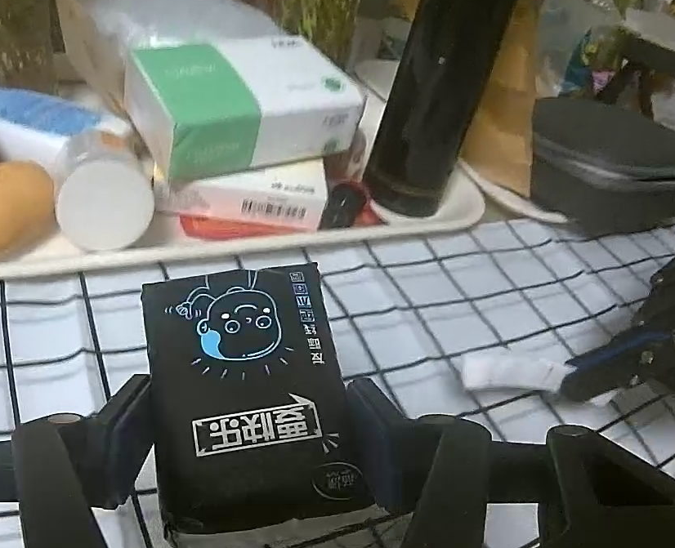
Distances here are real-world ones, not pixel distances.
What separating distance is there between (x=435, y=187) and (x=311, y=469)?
340 millimetres

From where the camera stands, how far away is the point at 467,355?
0.347m

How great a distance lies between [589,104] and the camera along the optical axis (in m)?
0.560

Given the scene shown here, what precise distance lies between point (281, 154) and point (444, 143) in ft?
0.400

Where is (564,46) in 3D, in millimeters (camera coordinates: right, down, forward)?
(271, -259, 640)

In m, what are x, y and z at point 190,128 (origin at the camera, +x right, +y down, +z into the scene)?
(-0.080, -0.080, 0.322)

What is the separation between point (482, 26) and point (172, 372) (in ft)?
1.060

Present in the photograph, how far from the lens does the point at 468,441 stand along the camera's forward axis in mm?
96

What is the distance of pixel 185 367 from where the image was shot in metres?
0.141

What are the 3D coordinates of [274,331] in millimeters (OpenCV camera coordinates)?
(-15, 14, 148)

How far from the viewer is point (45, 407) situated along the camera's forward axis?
0.245m

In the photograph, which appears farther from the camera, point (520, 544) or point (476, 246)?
point (476, 246)

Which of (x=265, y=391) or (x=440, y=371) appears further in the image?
(x=440, y=371)

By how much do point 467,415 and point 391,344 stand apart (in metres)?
0.059

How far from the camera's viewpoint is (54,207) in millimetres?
305

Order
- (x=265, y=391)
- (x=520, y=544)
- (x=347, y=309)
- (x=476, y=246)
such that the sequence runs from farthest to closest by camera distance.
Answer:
(x=476, y=246) → (x=347, y=309) → (x=520, y=544) → (x=265, y=391)

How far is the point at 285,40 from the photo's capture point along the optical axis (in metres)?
0.407

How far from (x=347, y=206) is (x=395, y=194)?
0.055 m

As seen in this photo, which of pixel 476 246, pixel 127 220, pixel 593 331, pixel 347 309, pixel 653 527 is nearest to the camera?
pixel 653 527

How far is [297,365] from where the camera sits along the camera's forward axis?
0.144 metres

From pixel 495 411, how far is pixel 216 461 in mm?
227

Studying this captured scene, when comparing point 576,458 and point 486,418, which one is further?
point 486,418

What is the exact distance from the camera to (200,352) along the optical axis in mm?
144
